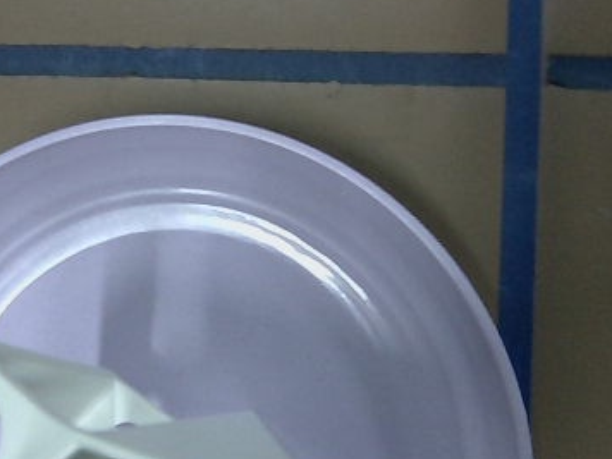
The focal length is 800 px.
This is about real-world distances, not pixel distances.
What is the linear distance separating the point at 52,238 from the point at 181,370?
0.056m

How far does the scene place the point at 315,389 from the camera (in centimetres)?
23.4

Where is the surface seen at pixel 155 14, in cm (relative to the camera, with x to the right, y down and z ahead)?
(-4.7, -6.7, 24.6)

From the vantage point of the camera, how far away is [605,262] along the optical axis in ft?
0.777

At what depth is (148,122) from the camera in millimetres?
221

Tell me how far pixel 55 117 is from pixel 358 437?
13.5 cm

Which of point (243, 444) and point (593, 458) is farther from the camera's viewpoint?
point (593, 458)

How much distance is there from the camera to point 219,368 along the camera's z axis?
236 millimetres

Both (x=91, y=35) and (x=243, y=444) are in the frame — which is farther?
(x=91, y=35)

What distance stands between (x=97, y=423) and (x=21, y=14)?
13.6cm

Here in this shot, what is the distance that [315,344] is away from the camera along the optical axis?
23.5 centimetres

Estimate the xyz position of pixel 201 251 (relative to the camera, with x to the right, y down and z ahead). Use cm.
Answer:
(-3.1, 0.7, 23.6)

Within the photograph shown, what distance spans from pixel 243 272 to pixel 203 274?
12mm

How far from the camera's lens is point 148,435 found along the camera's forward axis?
0.577 ft

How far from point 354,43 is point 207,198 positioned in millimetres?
65

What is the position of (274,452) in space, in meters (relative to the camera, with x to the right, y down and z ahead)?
(-0.009, 0.062, 0.221)

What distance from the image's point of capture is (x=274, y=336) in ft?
0.773

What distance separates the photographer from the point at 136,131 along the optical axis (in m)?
0.223

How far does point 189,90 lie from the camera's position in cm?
24.4

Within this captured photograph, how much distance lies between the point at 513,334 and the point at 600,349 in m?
0.025
